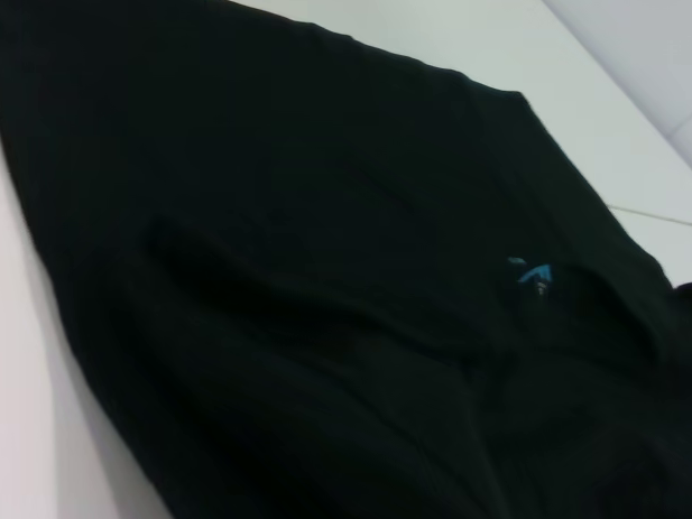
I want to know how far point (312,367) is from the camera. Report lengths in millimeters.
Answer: Its depth is about 275 millimeters.
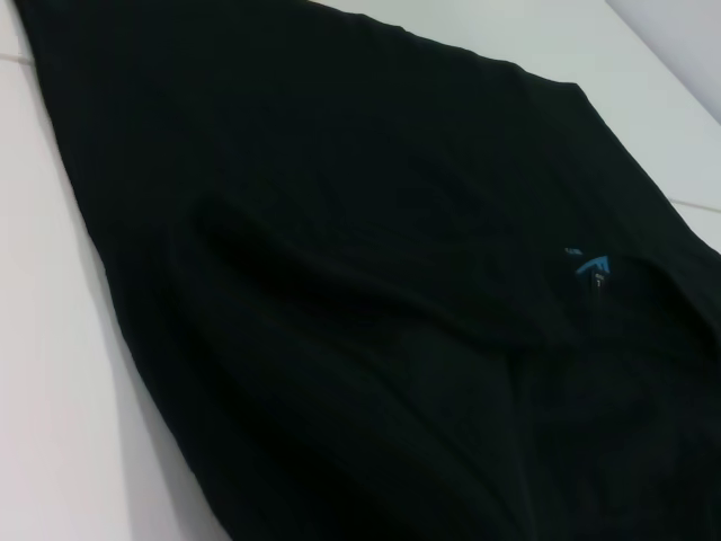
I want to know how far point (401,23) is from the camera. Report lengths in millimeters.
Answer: Its depth is about 549 millimeters.
